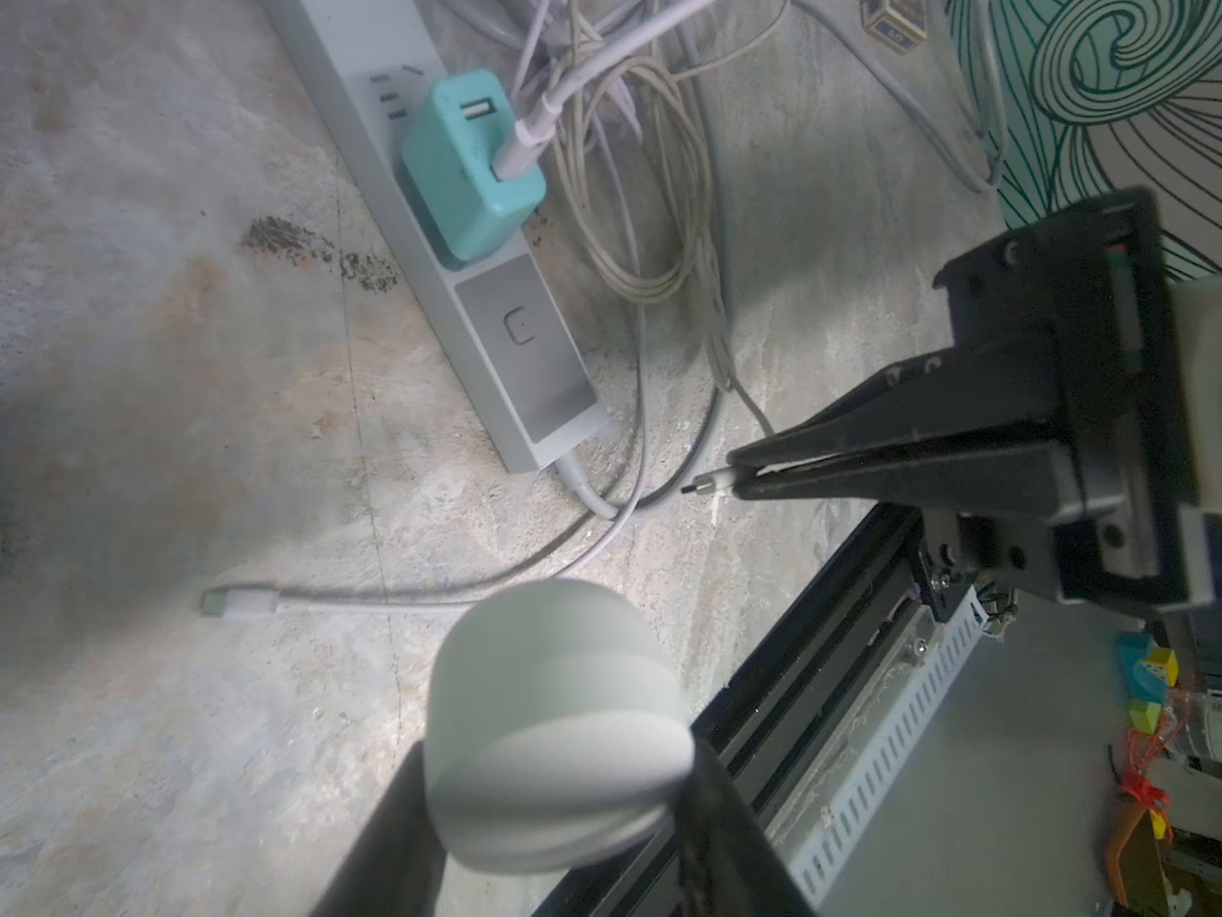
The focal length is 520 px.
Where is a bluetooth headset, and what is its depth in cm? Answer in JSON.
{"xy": [556, 715], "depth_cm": 6.6}
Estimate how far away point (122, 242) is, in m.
0.17
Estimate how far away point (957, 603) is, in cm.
39.1
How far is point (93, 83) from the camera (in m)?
0.17
